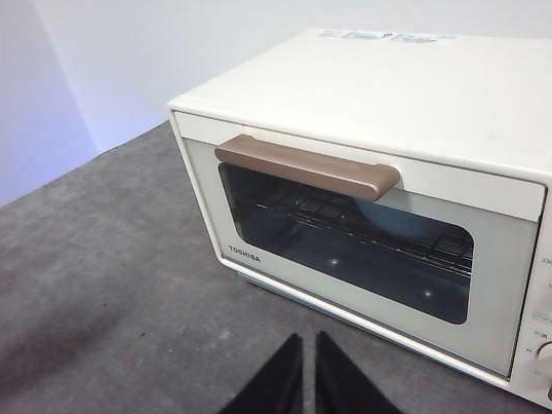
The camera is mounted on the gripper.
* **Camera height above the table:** 331 mm
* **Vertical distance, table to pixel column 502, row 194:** 186 mm
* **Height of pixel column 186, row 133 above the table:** 182 mm
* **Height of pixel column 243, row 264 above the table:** 38 mm
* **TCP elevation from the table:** 233 mm
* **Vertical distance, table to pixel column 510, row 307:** 105 mm
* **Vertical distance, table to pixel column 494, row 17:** 167 mm
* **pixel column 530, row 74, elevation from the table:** 203 mm
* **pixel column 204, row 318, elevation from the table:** 0 mm
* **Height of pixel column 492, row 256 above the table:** 141 mm
